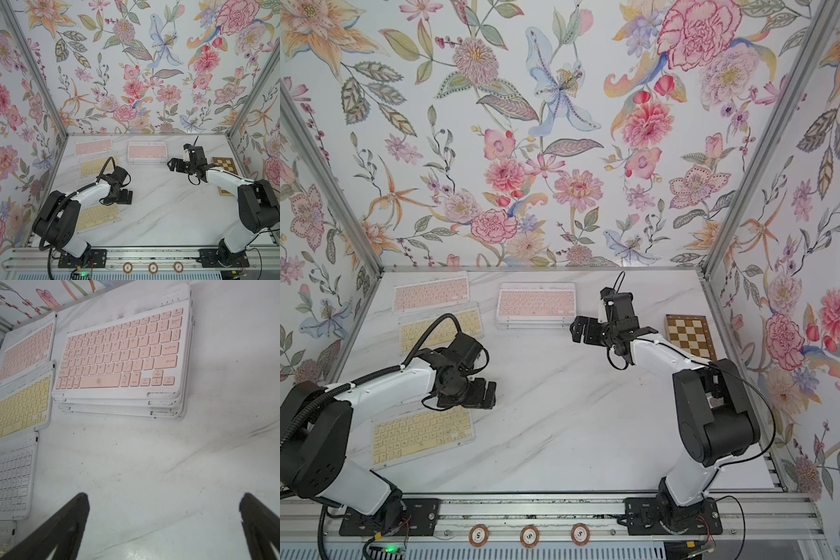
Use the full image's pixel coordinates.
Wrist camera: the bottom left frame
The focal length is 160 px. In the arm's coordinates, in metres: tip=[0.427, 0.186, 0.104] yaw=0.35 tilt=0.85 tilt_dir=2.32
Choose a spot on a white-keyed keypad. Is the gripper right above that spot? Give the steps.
White-keyed keypad: pixel (0, 478)
Spot straight below the gripper: (197, 487)
Error right in the image ≈ -0.425 m
Error up in the image ≈ -0.004 m
Image right, in the arm's axes = (cos(yaw), sin(yaw)) = (cos(0.35), sin(0.35)) = (0.939, 0.343)
Image up, in the arm's axes = (-sin(yaw), cos(yaw)) = (-0.343, 0.939)
Move = error right × image right + error up × image up = -0.425 × (0.939, 0.343) + (-0.004) × (-0.343, 0.939) = (-0.398, -0.150) m
New position = tip + move = (0.427, 0.186) + (-0.398, -0.150) = (0.029, 0.036) m
Length of the move = √((-0.398)² + (-0.150)²) = 0.425 m
Lined up (within 0.02 m)? 0.425 ≥ 0.02, so no
